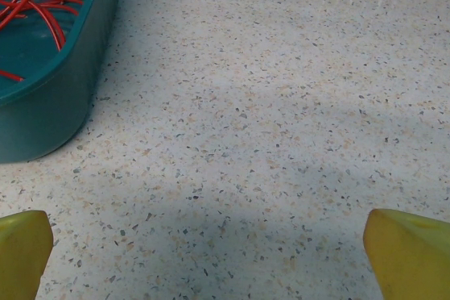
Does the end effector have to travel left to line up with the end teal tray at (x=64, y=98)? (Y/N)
Y
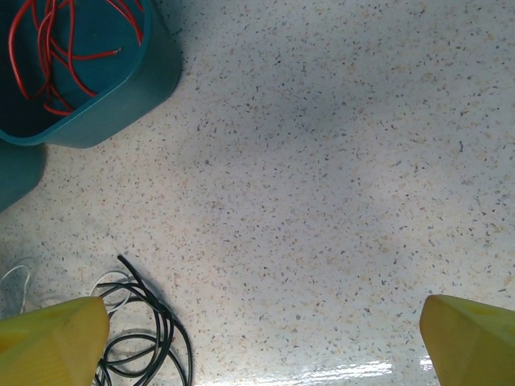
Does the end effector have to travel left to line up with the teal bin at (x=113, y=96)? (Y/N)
Y
